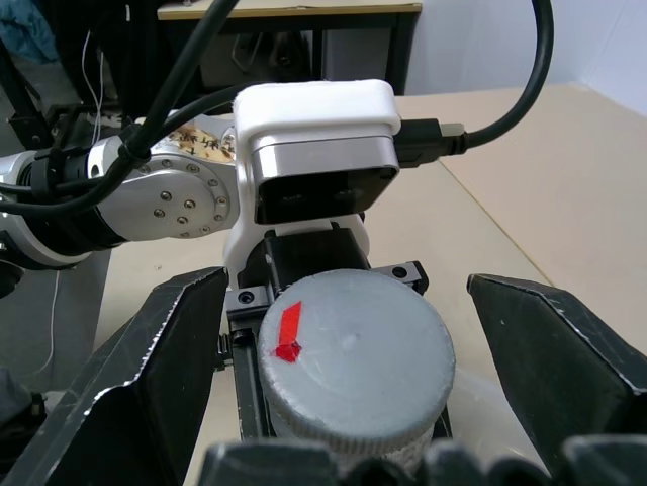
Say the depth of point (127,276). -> Along the camera's viewing axis, point (127,276) is 35.2 centimeters out.
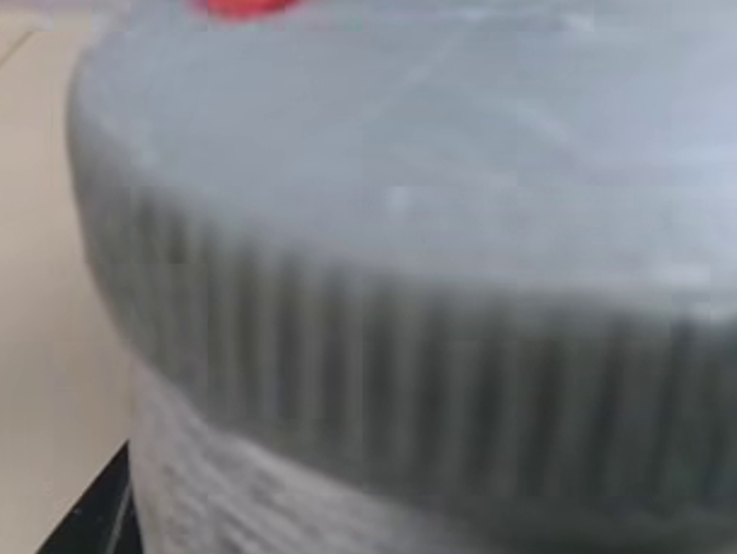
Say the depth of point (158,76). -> Along the camera's viewing axis, point (158,76) is 7.0 centimeters out.
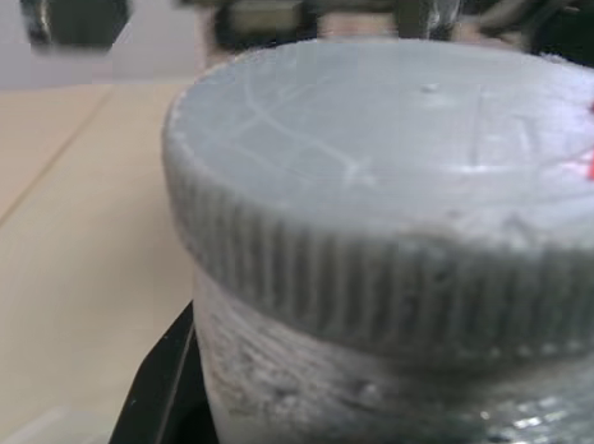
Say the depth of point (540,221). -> Along the camera's viewing axis, point (540,221) is 4.7 centimeters out.
